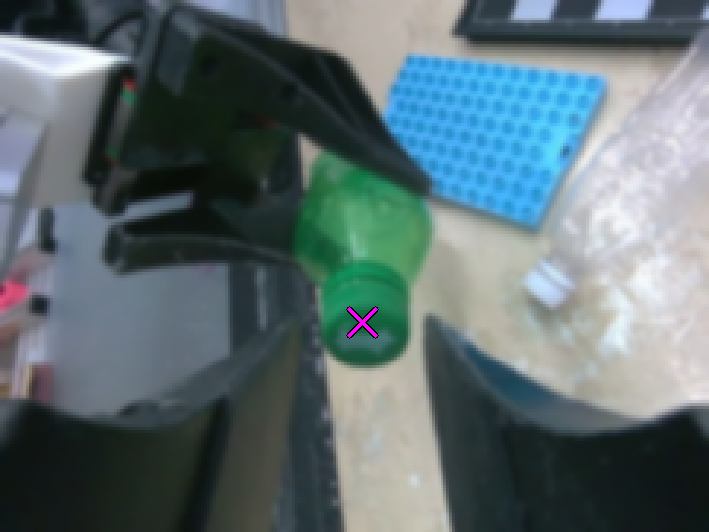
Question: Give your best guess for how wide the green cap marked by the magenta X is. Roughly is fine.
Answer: ~1 inch.

